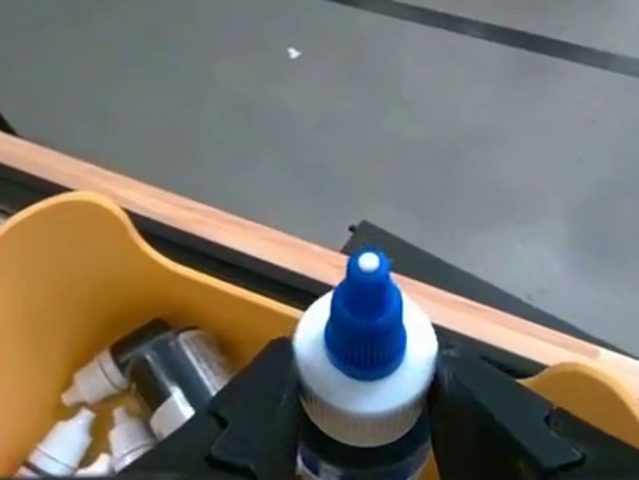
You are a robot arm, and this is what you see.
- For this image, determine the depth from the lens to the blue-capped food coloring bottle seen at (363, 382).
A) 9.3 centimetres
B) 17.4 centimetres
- A
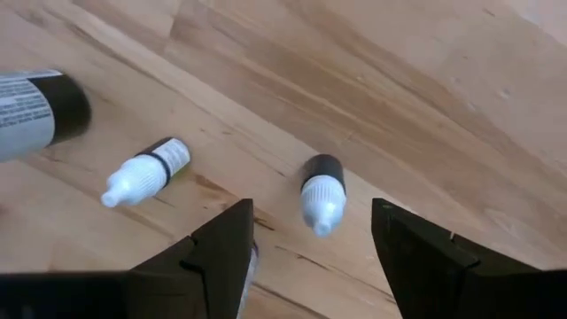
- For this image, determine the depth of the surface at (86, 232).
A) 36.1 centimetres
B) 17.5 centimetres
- B
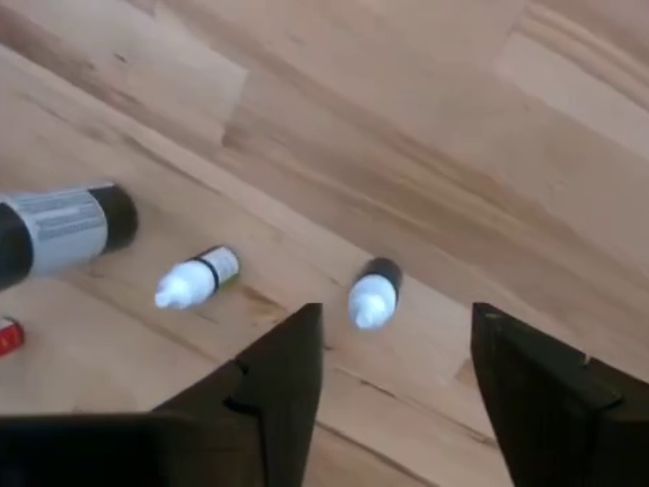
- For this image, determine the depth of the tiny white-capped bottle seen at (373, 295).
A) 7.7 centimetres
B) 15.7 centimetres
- B
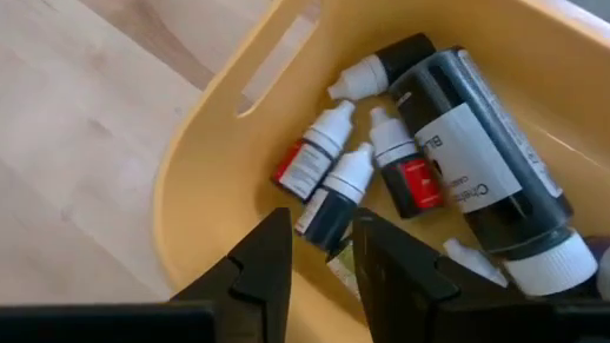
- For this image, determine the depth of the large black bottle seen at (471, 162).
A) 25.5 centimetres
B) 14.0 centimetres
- B
